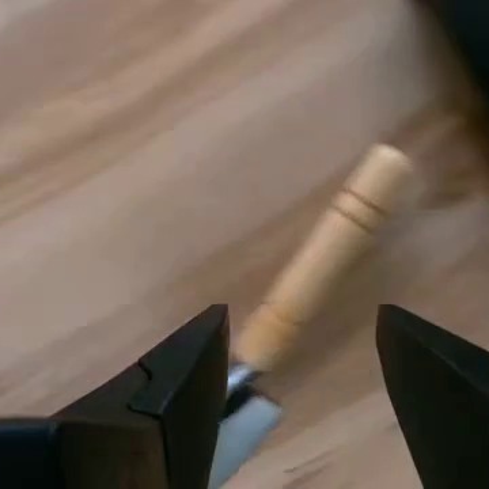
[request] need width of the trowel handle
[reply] roughly 0.018 meters
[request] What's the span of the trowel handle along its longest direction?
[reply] roughly 0.097 meters
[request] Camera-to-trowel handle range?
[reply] roughly 0.160 meters
